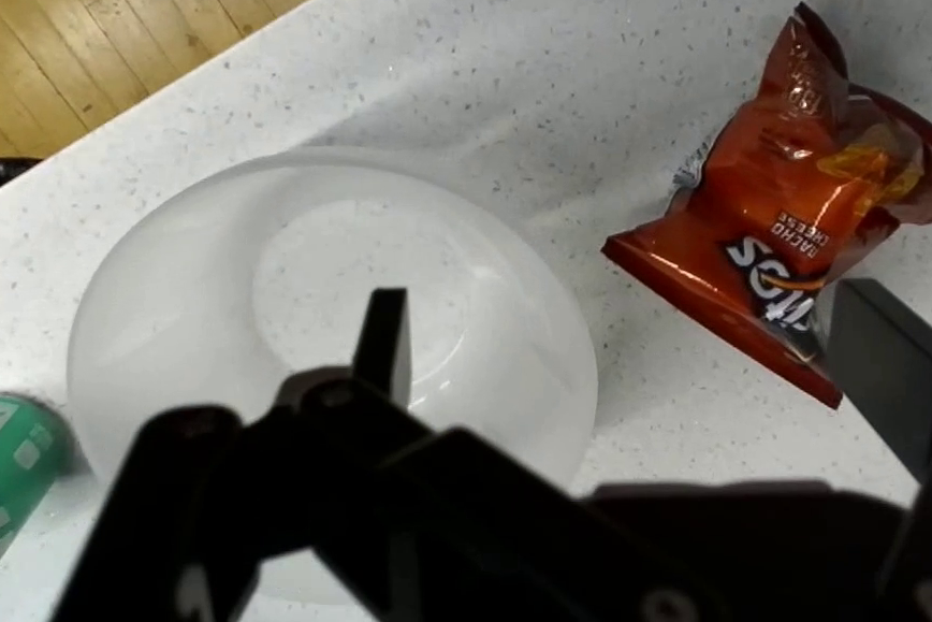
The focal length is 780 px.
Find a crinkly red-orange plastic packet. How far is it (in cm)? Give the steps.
Position in the image: (826, 169)
Edge pixels: (714, 332), (901, 104)
Apparent size = √((901 − 714)² + (332 − 104)²) = 295 px
True size ≈ 12.1 cm
Distance = focal length × true size / apparent size = 780 × 12.1 / 295 = 32.0 cm
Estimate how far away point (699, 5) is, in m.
0.336
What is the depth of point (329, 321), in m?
0.387
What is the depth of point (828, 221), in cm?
30.8
